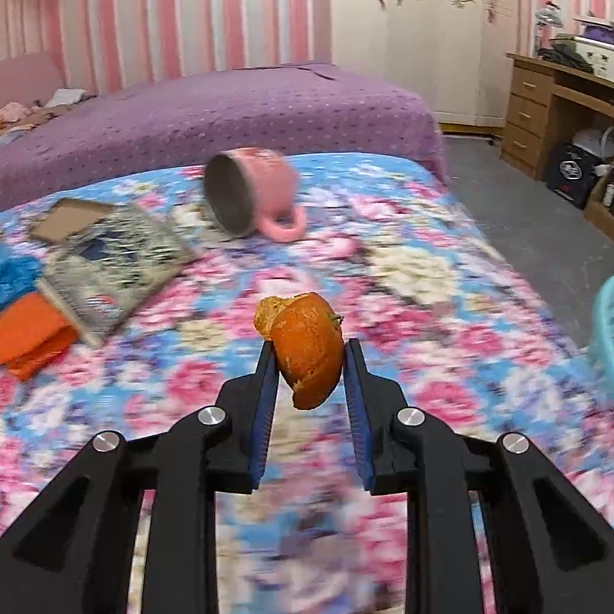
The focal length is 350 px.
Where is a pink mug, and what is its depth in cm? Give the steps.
Location: (232, 186)
Opposite edges: (207, 205), (296, 189)
Span in the image = sqrt((296 - 207)^2 + (205 - 189)^2) = 90 px
Real span: about 8.7 cm
Depth = focal length * real span / span in the image = 350 * 8.7 / 90 = 33.8 cm
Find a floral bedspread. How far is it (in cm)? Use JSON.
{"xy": [452, 343], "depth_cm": 20.2}
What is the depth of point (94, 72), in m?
2.16
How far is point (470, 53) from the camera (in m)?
2.05
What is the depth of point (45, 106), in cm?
182.1
